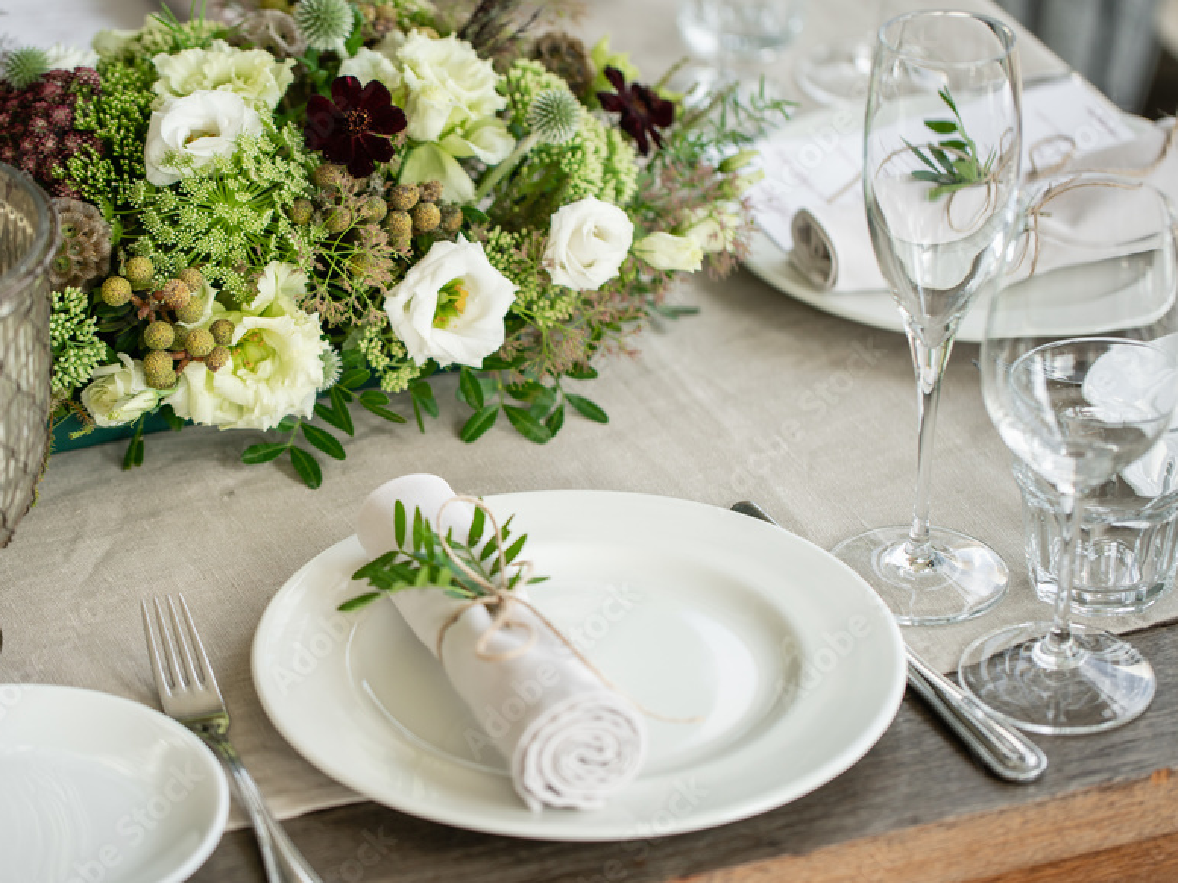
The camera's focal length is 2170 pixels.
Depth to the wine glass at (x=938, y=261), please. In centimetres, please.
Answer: 88.8 cm
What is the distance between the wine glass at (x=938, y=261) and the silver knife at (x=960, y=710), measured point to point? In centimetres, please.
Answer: 18.2 cm
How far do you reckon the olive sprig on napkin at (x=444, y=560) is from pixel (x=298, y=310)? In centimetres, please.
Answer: 17.1 cm
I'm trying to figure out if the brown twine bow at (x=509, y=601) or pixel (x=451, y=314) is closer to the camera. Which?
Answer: The brown twine bow at (x=509, y=601)
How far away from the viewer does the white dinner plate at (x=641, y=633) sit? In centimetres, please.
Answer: 89.4 cm
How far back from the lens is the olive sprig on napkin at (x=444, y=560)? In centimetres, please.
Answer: 86.5 cm
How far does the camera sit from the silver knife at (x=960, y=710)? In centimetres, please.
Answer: 86.0 cm
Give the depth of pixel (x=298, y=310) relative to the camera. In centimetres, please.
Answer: 98.3 cm
